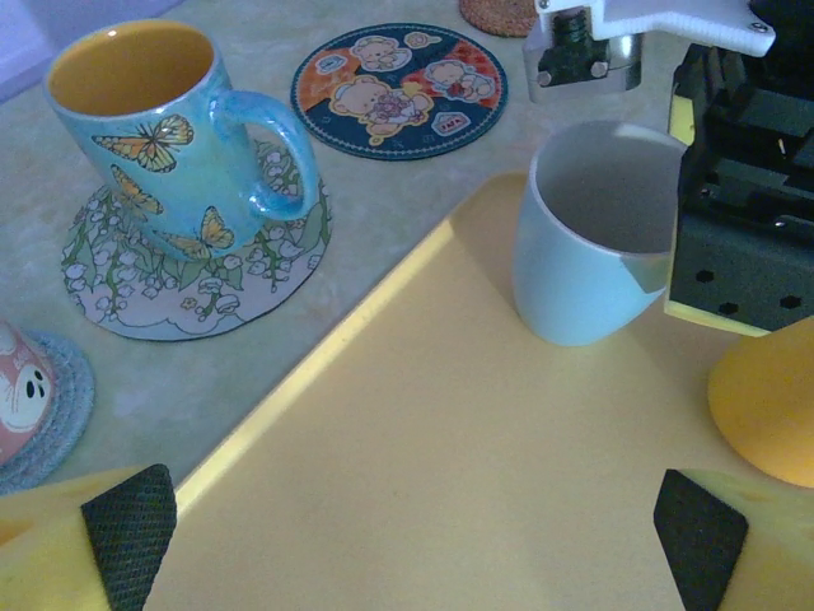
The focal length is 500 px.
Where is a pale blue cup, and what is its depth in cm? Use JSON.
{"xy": [588, 242], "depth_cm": 19.8}
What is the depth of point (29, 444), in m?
0.259
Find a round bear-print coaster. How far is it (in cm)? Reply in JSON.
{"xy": [401, 87], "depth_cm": 41.9}
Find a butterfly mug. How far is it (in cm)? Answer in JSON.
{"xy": [159, 127], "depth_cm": 23.6}
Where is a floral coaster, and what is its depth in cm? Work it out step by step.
Pixel: (164, 299)
Edge pixels: (61, 266), (322, 258)
Size in pixels = √((322 - 61)² + (266 - 258)²) = 261 px
Physical size ≈ 17.2 cm
Depth = focal length × physical size / size in pixels = 500 × 17.2 / 261 = 33.0 cm
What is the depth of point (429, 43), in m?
0.452
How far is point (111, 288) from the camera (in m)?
0.316
